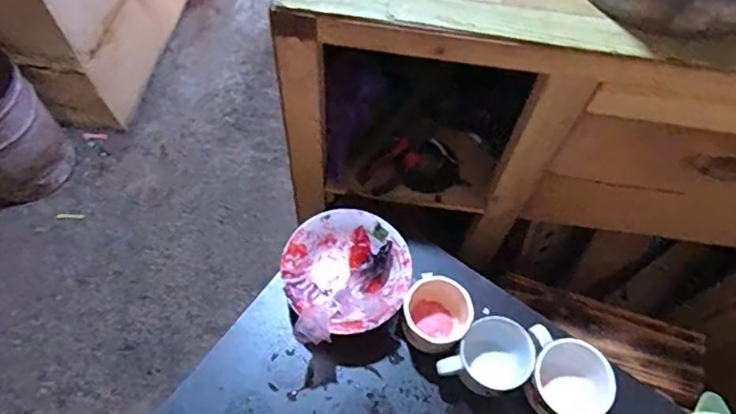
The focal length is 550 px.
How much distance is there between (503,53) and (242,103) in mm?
1293

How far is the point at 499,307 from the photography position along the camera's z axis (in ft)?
2.29

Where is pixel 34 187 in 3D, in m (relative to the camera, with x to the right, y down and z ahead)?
(-0.926, -0.054, 1.524)

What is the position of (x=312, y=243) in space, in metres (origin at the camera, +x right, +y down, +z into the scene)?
(-0.070, 0.046, 0.693)

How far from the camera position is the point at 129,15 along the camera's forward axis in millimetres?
1655

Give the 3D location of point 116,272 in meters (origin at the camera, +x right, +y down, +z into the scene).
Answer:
(-0.668, 0.175, 1.459)

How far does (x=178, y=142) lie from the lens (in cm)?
161.4

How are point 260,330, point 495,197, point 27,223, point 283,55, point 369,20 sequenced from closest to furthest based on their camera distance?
point 369,20 → point 283,55 → point 260,330 → point 495,197 → point 27,223

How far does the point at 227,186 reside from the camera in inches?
61.92

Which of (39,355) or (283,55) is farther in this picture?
(39,355)

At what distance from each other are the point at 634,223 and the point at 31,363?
1.38 meters

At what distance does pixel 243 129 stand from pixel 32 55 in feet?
1.84

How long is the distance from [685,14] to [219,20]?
1.63m

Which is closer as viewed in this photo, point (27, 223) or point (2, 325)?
point (2, 325)

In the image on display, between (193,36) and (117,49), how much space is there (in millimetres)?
286

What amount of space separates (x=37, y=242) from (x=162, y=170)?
0.38 meters

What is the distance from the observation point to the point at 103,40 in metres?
1.54

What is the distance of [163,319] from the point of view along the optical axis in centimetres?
140.5

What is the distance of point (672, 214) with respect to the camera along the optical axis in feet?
2.84

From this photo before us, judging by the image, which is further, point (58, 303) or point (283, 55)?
point (58, 303)

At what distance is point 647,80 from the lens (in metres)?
0.57

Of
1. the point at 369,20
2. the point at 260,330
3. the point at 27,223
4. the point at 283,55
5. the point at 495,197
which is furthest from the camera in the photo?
the point at 27,223

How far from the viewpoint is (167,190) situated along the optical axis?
1.56 meters
